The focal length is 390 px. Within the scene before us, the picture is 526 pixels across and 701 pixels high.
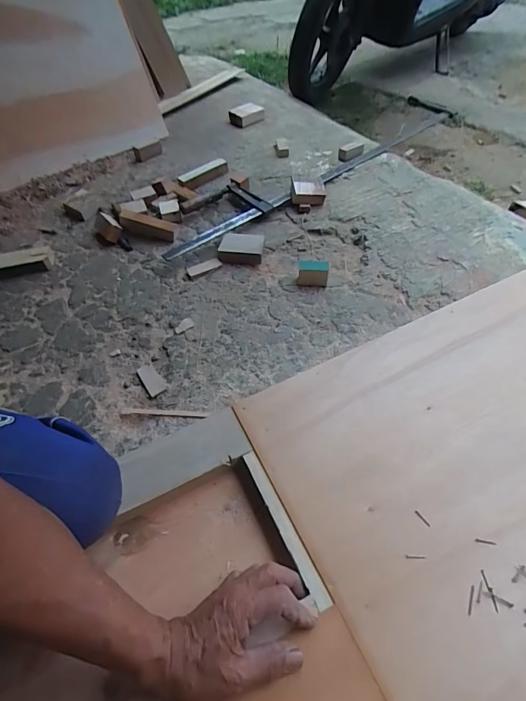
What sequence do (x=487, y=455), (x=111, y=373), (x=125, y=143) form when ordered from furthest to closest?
(x=125, y=143)
(x=111, y=373)
(x=487, y=455)

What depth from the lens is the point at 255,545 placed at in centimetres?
44.8

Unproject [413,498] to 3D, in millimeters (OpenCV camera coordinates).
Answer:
(169, 167, 439)

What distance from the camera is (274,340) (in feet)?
2.364

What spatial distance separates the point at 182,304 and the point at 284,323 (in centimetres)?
21.7

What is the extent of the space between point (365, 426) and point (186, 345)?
37.6 cm

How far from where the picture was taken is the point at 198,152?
123.3 centimetres

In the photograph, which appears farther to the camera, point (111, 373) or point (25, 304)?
point (25, 304)

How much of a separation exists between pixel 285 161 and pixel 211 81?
2.243ft

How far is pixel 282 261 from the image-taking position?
892 millimetres

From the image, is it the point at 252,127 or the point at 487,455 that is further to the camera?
the point at 252,127

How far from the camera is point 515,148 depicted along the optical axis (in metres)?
1.281

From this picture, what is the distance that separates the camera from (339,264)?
88.1 centimetres

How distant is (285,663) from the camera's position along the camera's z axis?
348mm

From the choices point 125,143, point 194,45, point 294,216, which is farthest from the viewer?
point 194,45

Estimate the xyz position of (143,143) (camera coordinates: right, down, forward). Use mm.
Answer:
(-348, -602, 1135)

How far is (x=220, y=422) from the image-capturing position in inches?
20.48

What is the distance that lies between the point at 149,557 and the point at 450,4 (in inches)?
88.83

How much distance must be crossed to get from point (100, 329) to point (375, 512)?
602 mm

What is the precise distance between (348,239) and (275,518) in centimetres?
67.8

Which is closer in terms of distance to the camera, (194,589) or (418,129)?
(194,589)

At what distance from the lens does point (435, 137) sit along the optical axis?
54.37 inches

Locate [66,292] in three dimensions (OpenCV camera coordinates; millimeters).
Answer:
(-427, -125, 846)
